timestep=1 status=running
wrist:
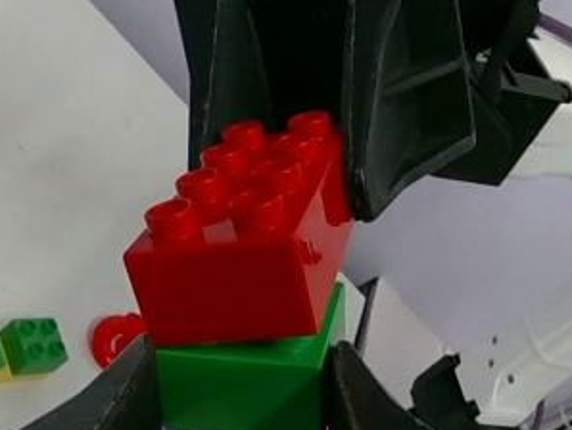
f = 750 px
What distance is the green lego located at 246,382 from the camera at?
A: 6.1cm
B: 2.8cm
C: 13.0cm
C: 13.0cm
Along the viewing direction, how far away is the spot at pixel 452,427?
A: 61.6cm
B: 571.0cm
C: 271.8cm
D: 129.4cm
A: 61.6cm
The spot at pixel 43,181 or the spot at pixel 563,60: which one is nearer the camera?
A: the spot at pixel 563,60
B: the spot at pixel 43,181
A: the spot at pixel 563,60
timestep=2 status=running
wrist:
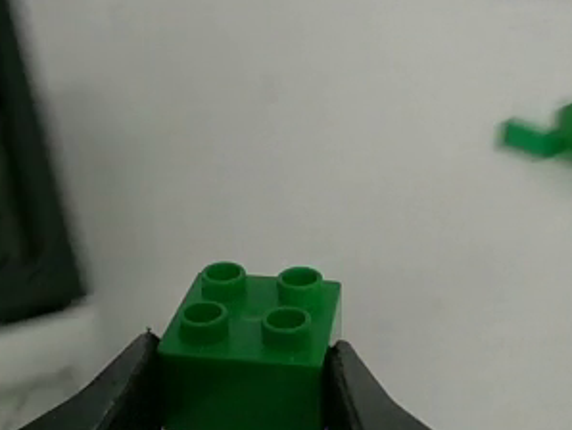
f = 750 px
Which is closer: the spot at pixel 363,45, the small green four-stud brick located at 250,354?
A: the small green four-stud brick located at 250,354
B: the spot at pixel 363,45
A: the small green four-stud brick located at 250,354
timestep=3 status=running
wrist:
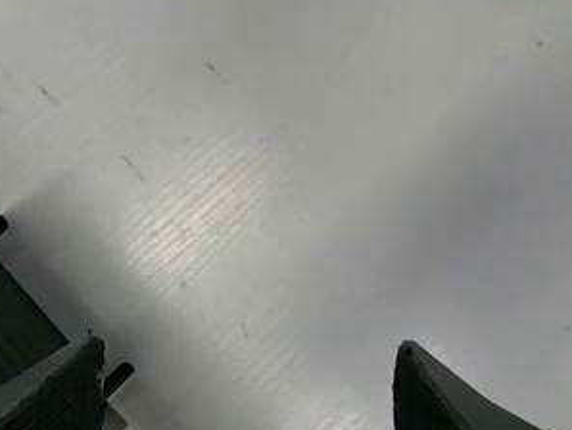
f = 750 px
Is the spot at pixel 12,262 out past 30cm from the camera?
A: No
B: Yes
B: Yes
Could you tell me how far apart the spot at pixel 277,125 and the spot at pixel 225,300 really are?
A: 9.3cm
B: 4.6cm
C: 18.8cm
A: 9.3cm
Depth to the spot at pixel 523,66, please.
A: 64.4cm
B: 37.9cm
B: 37.9cm
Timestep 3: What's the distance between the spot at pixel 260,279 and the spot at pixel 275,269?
0.9cm
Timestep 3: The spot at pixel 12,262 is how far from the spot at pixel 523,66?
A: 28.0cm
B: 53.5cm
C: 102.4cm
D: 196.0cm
A: 28.0cm
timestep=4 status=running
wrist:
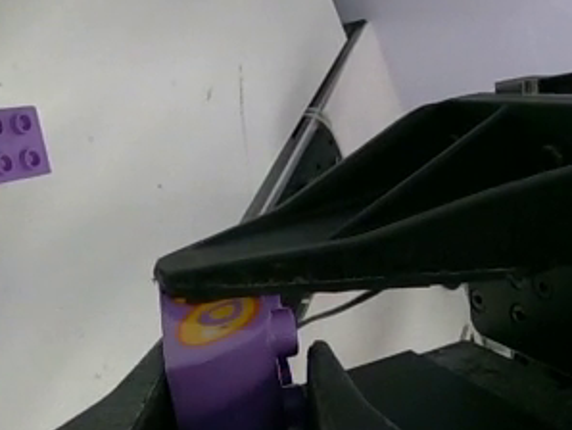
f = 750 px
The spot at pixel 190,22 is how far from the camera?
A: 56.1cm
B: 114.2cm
A: 56.1cm
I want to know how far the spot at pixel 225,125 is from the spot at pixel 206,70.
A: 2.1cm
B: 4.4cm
B: 4.4cm
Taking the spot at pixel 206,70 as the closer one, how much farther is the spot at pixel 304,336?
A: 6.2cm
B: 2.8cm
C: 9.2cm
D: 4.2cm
C: 9.2cm
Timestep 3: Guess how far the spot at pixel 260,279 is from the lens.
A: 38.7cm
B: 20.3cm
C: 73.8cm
A: 38.7cm
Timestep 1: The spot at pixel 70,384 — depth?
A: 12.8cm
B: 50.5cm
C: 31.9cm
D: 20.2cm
B: 50.5cm
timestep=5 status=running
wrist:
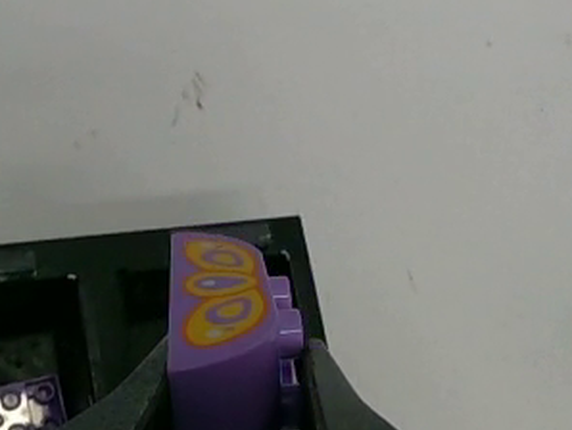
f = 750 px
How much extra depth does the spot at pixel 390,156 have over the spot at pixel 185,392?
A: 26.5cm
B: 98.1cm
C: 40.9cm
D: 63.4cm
C: 40.9cm
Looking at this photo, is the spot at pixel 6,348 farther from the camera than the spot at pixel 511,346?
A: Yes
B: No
B: No
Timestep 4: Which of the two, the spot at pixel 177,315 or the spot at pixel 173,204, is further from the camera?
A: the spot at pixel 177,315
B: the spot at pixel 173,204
B: the spot at pixel 173,204
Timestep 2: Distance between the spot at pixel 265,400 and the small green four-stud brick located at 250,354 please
0.9cm
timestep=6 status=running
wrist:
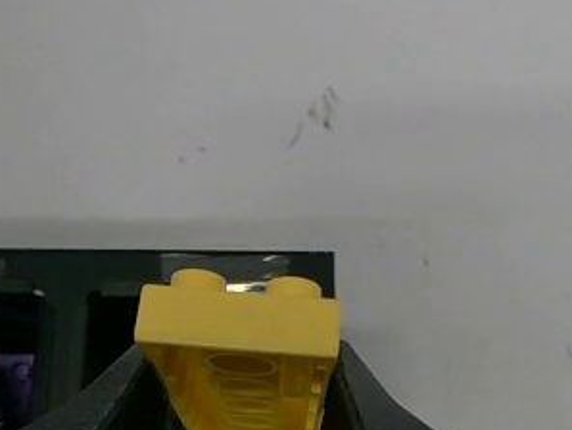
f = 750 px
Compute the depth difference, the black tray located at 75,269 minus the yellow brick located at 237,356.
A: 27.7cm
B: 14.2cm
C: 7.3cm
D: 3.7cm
B: 14.2cm
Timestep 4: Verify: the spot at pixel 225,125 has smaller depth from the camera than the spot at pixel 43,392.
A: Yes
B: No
B: No
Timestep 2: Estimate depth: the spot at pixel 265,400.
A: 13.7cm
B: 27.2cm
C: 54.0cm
A: 13.7cm
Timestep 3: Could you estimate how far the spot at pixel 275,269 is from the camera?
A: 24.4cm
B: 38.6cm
B: 38.6cm
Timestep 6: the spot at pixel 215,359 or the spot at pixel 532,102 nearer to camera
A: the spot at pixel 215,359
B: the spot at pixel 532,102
A: the spot at pixel 215,359
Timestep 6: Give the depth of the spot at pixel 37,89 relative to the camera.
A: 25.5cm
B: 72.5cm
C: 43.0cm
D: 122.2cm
C: 43.0cm
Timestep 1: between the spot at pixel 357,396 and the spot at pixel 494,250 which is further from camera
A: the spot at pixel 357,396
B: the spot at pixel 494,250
B: the spot at pixel 494,250
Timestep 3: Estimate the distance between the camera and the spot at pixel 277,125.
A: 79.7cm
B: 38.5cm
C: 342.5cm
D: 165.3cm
B: 38.5cm
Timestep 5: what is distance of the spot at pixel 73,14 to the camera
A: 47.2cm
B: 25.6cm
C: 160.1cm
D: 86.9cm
A: 47.2cm
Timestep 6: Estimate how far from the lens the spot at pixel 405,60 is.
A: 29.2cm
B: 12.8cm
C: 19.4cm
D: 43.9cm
D: 43.9cm
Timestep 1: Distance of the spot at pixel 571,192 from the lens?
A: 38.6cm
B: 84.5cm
B: 84.5cm
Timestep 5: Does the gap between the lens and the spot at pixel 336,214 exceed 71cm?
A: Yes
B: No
B: No
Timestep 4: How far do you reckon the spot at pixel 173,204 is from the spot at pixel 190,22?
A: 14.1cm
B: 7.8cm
A: 14.1cm
